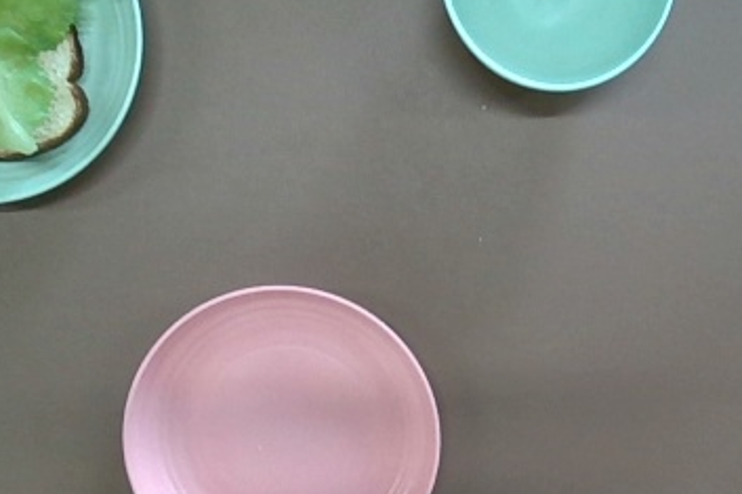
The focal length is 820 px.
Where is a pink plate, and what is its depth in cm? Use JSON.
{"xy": [280, 421], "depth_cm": 53.5}
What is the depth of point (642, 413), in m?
0.548
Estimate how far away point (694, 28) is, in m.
0.513
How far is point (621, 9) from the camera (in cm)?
48.0
